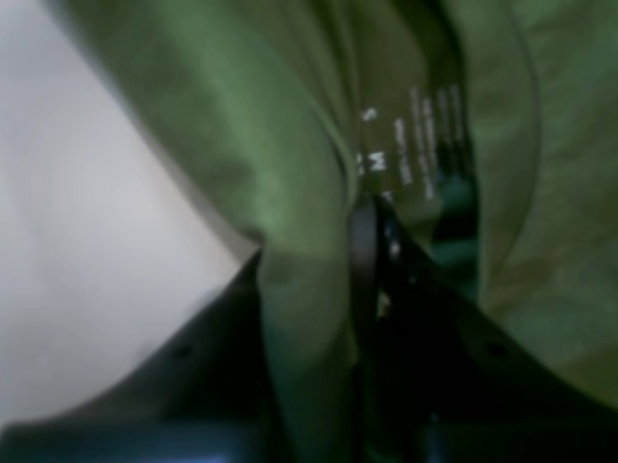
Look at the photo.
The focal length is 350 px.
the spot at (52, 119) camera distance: 4.2 inches.
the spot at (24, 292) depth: 4.4 inches.
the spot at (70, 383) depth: 4.7 inches.
